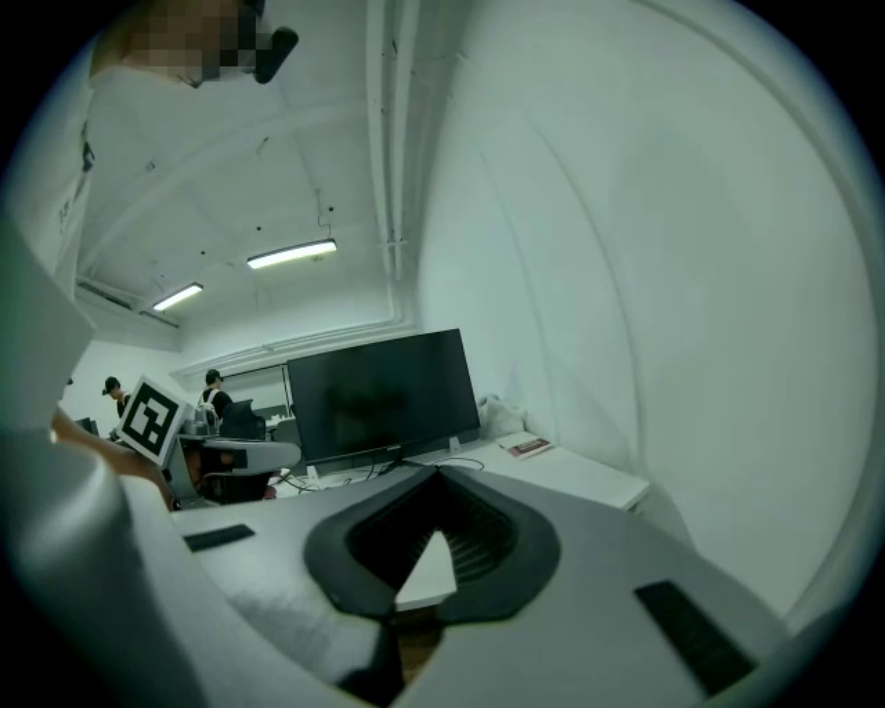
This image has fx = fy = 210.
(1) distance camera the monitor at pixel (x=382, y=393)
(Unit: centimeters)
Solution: Depth: 64.3 cm.
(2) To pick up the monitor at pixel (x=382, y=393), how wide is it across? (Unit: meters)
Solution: Something like 0.337 m.
